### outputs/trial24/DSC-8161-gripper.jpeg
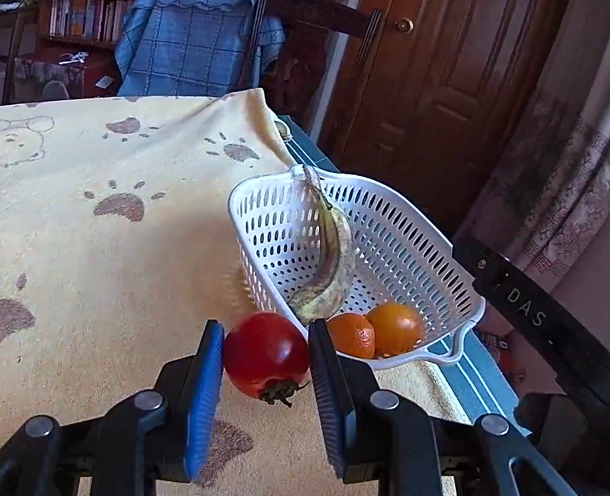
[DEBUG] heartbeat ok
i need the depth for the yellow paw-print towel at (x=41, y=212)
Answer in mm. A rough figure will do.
Around 256 millimetres.

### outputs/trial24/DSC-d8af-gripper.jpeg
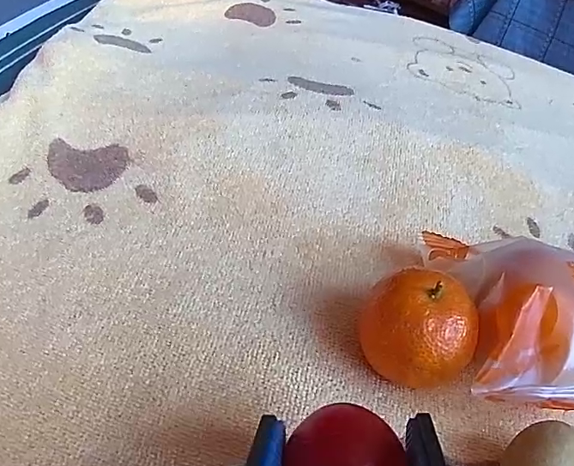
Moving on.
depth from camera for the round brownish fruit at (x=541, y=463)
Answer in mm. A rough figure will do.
Roughly 131 millimetres from the viewpoint.

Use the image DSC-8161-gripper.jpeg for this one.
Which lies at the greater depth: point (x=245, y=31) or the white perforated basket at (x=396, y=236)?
My answer is point (x=245, y=31).

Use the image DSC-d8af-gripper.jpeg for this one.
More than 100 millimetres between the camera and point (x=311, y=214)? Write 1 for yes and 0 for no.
1

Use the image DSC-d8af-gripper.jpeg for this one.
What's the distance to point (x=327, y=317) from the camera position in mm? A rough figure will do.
Estimated at 190 millimetres.

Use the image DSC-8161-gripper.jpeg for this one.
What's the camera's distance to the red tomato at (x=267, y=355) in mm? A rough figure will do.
111 millimetres from the camera.

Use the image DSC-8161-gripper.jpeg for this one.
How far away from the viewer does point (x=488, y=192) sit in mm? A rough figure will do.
The depth is 1326 millimetres.

